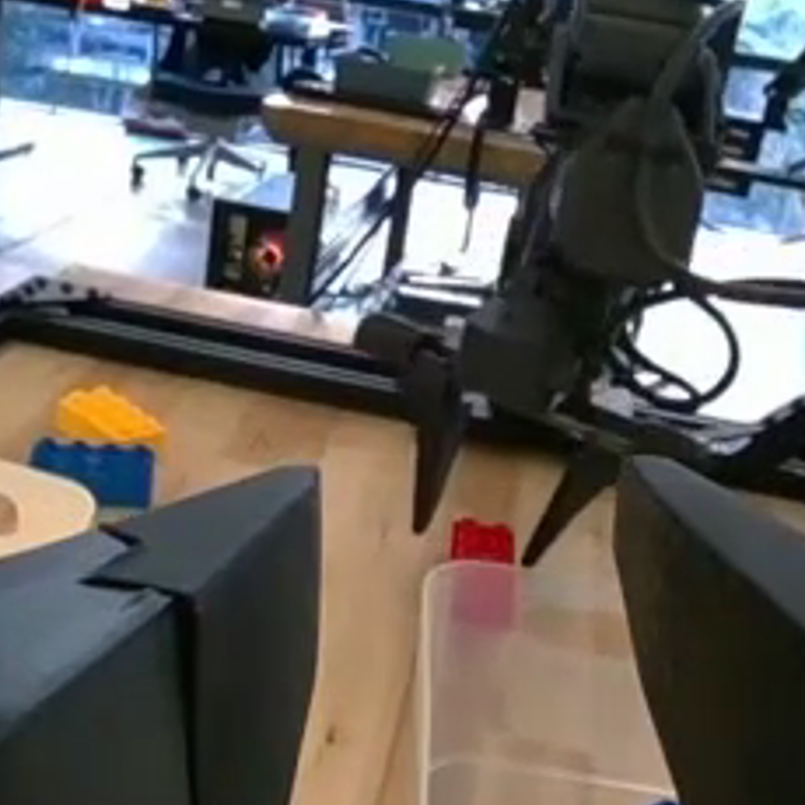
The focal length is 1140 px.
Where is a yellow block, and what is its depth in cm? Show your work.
Pixel: (99, 421)
Edges: (58, 412), (155, 418)
Apparent span = √((155 - 58)² + (418 - 412)²) = 97 px
Real span ≈ 5.8 cm
Depth = focal length × real span / apparent span = 1140 × 5.8 / 97 = 68.2 cm
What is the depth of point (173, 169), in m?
4.421
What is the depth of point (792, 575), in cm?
7.8
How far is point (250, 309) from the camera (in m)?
0.899
